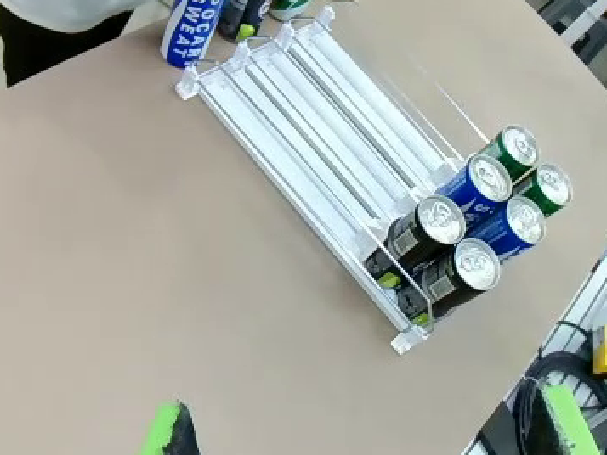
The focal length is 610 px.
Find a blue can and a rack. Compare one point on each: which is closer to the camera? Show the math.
Blue can: at (482, 185), depth ≈ 58.6 cm
Rack: at (330, 128), depth ≈ 71.8 cm
Depths: 58.6 < 71.8
Closer: blue can
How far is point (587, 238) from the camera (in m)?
0.84
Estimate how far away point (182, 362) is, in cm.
54.8
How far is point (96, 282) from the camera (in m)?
0.54
